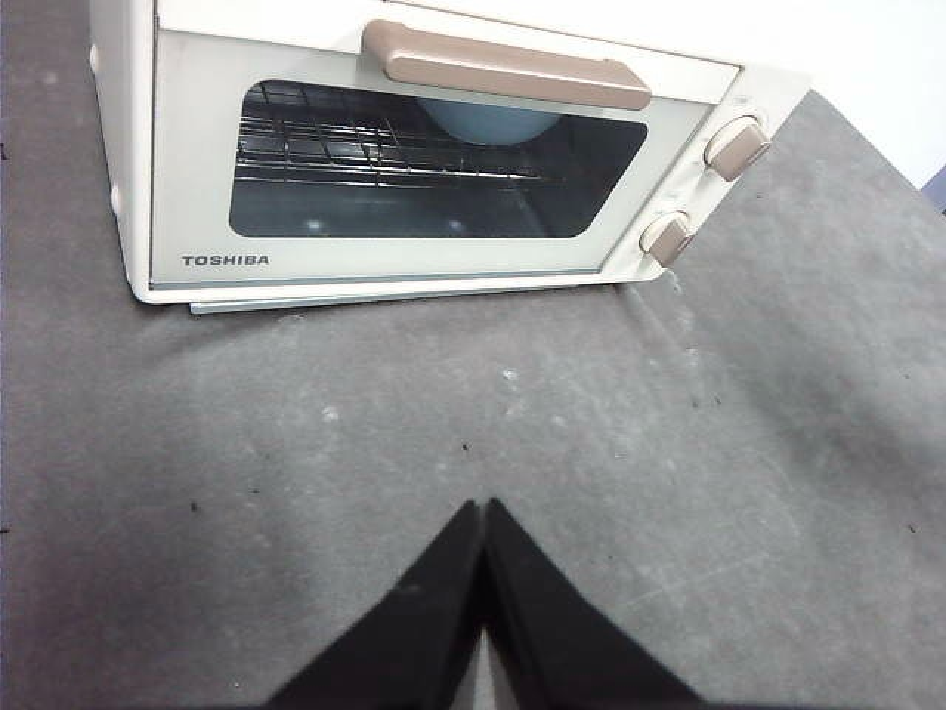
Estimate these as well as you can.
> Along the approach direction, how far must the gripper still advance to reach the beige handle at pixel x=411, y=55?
17.0 centimetres
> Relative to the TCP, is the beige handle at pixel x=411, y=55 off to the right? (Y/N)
N
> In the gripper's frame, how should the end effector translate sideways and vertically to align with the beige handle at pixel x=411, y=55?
2.8 centimetres left and 8.8 centimetres up
